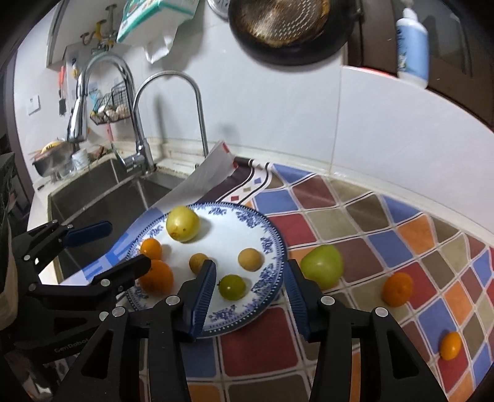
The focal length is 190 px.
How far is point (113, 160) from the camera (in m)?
0.69
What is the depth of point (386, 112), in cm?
21.4
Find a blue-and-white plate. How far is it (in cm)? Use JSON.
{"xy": [272, 244], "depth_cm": 24.4}
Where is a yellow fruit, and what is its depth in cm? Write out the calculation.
Location: (182, 224)
Endpoints: (169, 211), (195, 237)
Apparent size = sqrt((195 - 169)**2 + (237 - 211)**2) = 37 px
True size ~ 5.0 cm
Depth = focal length * true size / apparent size = 190 * 5.0 / 37 = 25.7 cm
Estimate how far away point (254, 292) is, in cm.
19.1
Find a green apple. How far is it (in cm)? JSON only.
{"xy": [322, 265], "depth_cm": 18.0}
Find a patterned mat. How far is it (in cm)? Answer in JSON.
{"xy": [370, 223], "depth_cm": 27.9}
